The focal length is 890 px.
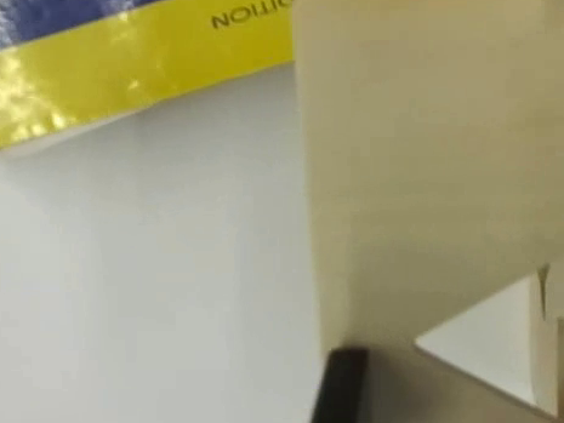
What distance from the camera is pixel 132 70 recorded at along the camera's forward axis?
0.816ft

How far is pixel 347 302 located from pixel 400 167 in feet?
0.086

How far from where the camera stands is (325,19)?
0.147 meters

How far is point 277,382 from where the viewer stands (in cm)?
31.6

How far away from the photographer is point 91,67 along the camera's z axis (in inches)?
9.86

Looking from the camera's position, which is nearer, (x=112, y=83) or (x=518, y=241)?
(x=518, y=241)

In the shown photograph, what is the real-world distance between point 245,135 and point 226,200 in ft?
0.076

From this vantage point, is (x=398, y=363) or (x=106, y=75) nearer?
(x=398, y=363)

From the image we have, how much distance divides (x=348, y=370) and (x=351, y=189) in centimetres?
3.1

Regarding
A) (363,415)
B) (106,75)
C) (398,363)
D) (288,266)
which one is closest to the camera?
(363,415)

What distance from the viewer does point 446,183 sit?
14.9 cm

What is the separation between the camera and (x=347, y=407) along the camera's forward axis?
0.133 metres

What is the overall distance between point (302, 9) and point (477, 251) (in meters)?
0.049

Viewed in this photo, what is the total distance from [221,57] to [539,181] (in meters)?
0.118

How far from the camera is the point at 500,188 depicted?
147mm

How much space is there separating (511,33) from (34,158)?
206 millimetres

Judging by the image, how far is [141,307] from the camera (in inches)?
12.52

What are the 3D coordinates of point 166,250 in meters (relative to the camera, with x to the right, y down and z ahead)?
(-0.038, 0.014, 0.311)

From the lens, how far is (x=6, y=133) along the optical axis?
0.851ft

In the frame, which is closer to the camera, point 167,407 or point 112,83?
point 112,83

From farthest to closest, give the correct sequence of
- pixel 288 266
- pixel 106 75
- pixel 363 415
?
pixel 288 266 → pixel 106 75 → pixel 363 415

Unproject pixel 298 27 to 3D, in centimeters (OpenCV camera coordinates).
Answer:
(0.3, -3.0, 14.8)

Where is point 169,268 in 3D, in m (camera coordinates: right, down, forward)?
(-0.037, 0.020, 0.313)
